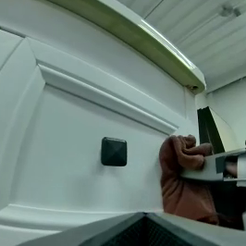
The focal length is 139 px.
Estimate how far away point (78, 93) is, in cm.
15.0
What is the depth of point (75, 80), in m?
0.14
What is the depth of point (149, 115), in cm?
20.9
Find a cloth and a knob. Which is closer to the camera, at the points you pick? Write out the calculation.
Cloth: pixel (182, 183), depth ≈ 18.9 cm
Knob: pixel (113, 151), depth ≈ 14.8 cm
Comparison: 14.8 < 18.9
Closer to the camera: knob
